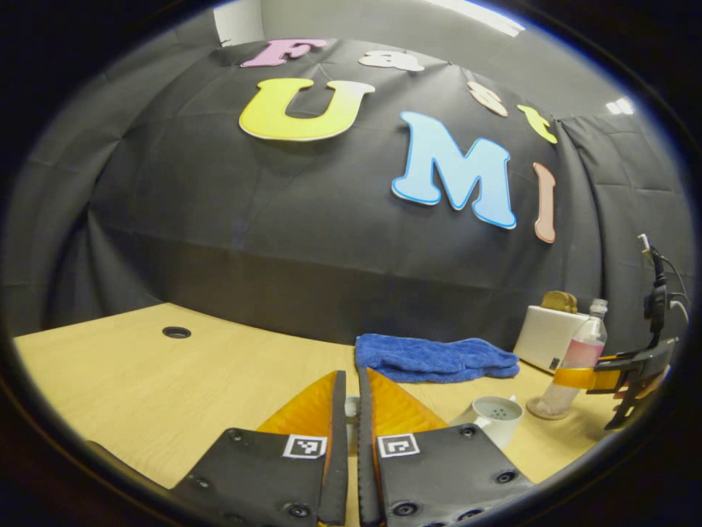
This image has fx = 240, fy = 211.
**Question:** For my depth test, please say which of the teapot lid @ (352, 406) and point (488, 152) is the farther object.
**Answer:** Point (488, 152)

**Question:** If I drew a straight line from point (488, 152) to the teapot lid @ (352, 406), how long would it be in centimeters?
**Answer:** 76.7 centimetres

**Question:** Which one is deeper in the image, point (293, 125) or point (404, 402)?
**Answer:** Point (293, 125)

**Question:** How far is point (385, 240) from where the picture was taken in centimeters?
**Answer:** 51.4 centimetres

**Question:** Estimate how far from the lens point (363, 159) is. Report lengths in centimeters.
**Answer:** 50.6 centimetres

